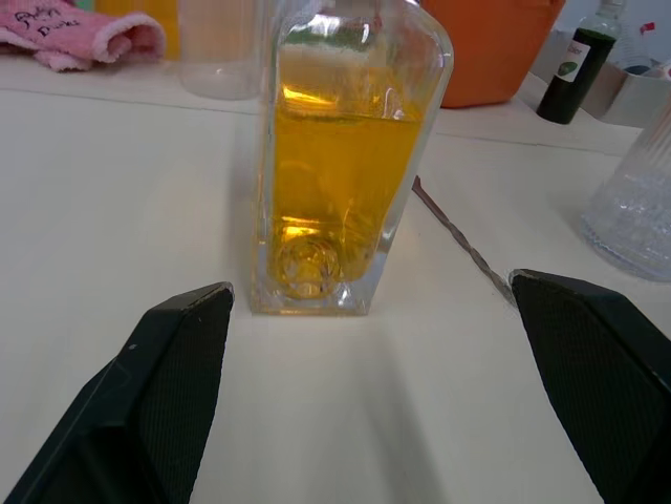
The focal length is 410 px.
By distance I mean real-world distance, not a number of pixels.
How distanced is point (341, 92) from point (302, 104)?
1.2cm

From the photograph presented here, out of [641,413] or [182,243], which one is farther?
[182,243]

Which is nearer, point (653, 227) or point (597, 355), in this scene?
point (597, 355)

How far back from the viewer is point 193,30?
0.292 meters

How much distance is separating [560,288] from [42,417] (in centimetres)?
15.1

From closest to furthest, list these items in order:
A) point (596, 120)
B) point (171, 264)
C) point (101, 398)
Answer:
point (101, 398) < point (171, 264) < point (596, 120)

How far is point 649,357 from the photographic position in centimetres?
6.1

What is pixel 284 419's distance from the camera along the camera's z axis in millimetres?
142

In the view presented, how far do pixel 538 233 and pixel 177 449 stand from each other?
0.853ft

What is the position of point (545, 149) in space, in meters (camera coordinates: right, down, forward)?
(0.201, -0.096, 0.388)

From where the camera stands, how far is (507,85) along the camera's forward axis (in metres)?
0.430

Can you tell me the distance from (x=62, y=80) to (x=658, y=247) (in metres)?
0.425

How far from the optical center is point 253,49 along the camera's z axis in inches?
12.41

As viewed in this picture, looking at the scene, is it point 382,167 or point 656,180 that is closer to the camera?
point 382,167

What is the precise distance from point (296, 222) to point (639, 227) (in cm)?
20.6

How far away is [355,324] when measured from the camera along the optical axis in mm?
181

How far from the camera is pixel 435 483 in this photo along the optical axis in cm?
13.4

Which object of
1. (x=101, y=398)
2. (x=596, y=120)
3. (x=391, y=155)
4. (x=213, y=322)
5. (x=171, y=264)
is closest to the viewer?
(x=101, y=398)

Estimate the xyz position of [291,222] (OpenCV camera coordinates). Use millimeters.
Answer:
(-16, -11, 156)

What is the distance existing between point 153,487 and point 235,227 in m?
0.166

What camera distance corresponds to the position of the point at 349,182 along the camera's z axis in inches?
5.74

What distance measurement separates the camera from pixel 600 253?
0.256 m

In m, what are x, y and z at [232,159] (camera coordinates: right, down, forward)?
(-0.067, -0.061, 0.272)
